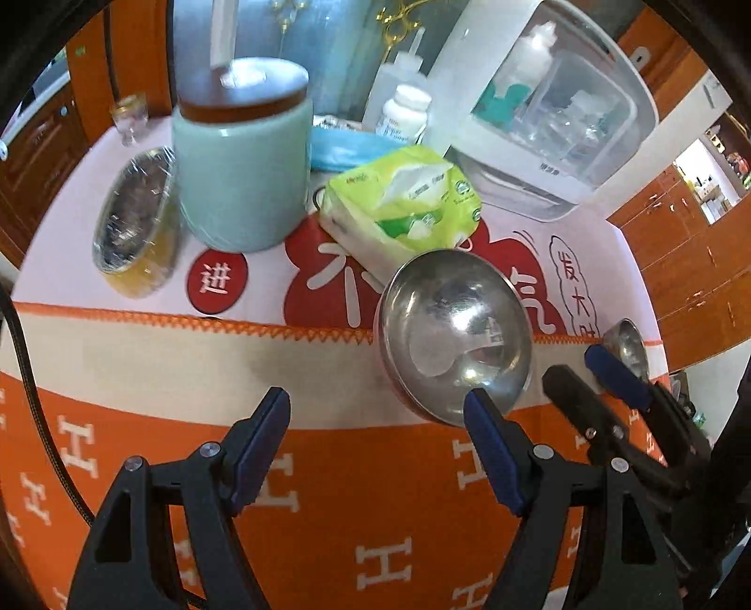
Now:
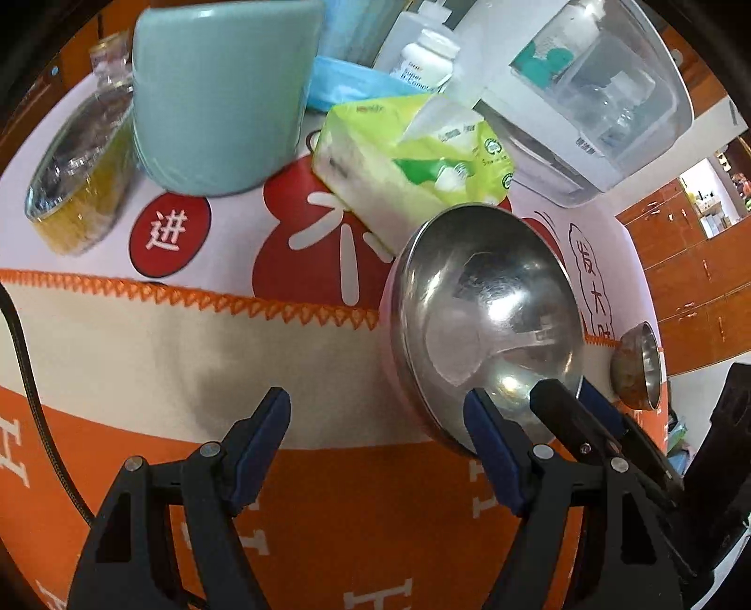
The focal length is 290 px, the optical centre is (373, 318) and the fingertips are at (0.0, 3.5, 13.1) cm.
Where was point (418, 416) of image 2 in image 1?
[409, 405]
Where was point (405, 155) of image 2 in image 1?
[383, 217]
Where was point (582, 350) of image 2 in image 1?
[531, 348]
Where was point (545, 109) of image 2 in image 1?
[507, 145]
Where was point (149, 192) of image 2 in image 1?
[196, 248]
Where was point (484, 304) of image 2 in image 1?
[452, 319]
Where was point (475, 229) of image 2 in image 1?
[435, 268]
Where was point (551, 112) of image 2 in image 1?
[512, 147]
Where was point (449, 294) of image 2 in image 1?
[425, 314]
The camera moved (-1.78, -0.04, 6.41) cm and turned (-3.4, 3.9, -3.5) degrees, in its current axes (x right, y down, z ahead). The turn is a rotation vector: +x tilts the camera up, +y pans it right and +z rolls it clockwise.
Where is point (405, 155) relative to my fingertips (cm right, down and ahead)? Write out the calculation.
Match in image 1: (383, 217)
Lens distortion: too large to triangulate
Estimated depth ≈ 13.4 cm
Right of the camera ≈ 1.7 cm
Down from the camera ≈ -8.6 cm
Offset = (right, down, depth) - fingertips = (1.7, -8.6, 13.4) - (0.0, 3.5, 13.1) = (1.7, -12.1, 0.3) cm
Between the fingers? no
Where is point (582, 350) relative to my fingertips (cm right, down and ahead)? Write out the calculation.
Match in image 1: (531, 348)
Lens distortion: too large to triangulate
Estimated depth ≈ 13.6 cm
Right of the camera ≈ 12.2 cm
Down from the camera ≈ 1.9 cm
Offset = (right, down, depth) - fingertips = (12.2, 1.9, 13.6) - (0.0, 3.5, 13.1) = (12.2, -1.6, 0.5) cm
Between the fingers? no
